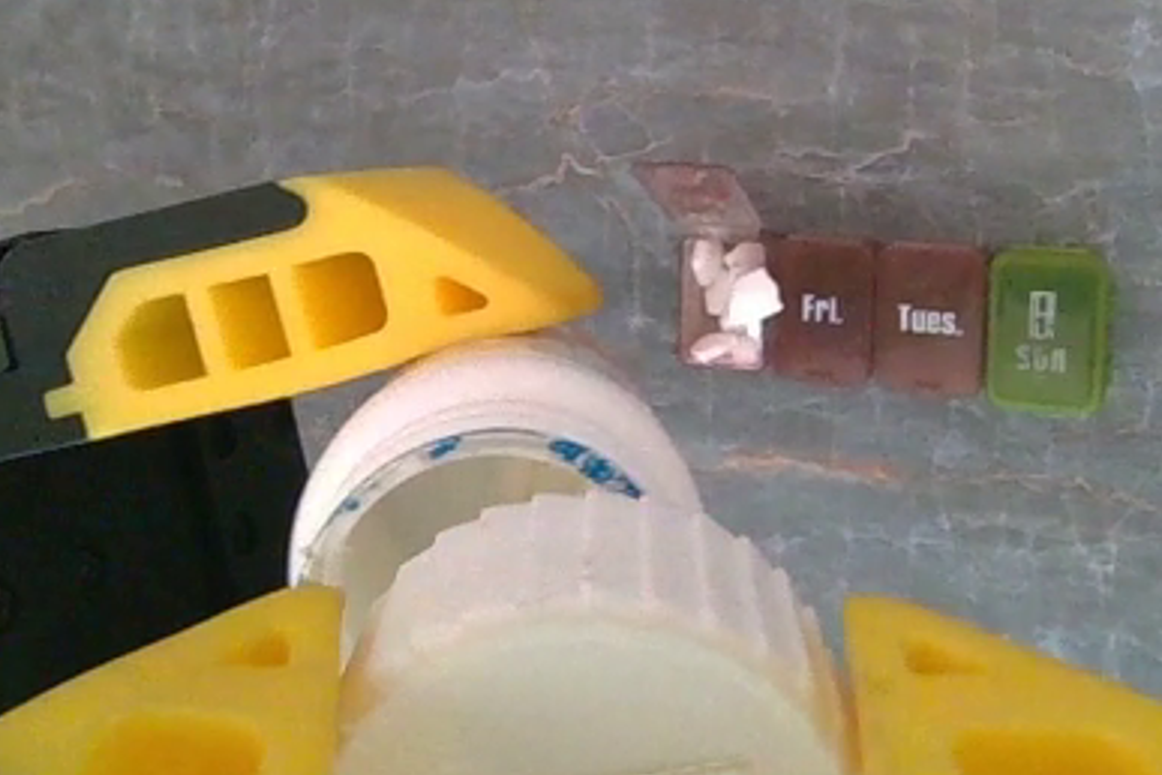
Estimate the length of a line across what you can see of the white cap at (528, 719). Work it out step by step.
Actual size ≈ 3.1 cm
Endpoints: (346, 719), (839, 719)
Size in pixels = 839 − 346 = 493 px
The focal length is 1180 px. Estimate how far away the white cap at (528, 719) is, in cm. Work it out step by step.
Distance = focal length × actual size ÷ size in pixels = 1180 × 3.1 ÷ 493 = 7.4 cm
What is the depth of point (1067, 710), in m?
0.071
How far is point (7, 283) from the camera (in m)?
0.144
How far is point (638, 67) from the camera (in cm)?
35.6
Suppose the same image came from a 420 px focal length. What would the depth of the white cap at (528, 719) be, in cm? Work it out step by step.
Distance = focal length × actual size ÷ size in pixels = 420 × 3.1 ÷ 493 = 2.6 cm
